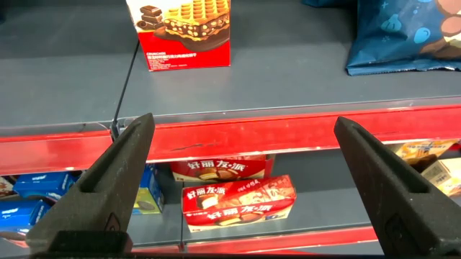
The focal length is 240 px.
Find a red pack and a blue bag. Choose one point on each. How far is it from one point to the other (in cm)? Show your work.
Red pack: pixel (235, 203), depth ~ 48.9 cm
Blue bag: pixel (408, 34), depth ~ 23.8 cm
Offset across the image ~ 30.3 cm
Depth offset = 48.9 - 23.8 = 25.1 cm
Distance = sqrt(offset across the image**2 + depth offset**2) = sqrt(30.3**2 + 25.1**2) = 39.3 cm
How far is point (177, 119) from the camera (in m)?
0.233
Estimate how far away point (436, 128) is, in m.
0.243
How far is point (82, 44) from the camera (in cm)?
31.5
